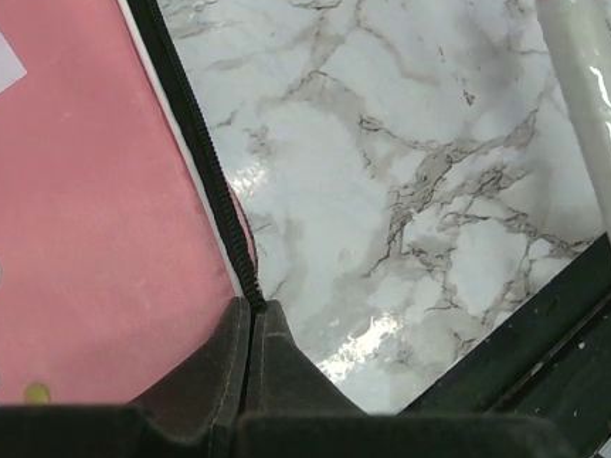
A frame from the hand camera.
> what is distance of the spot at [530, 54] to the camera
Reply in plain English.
34.5 cm.
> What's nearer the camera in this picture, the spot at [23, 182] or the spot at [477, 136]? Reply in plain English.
The spot at [23, 182] is the nearer one.
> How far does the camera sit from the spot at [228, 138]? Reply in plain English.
25.9 cm or so.
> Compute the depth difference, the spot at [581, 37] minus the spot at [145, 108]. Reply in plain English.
Looks like 6.8 cm.
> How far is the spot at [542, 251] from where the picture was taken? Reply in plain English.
It's 31.0 cm away.
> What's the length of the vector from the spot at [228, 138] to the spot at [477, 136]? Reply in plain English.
roughly 14.2 cm
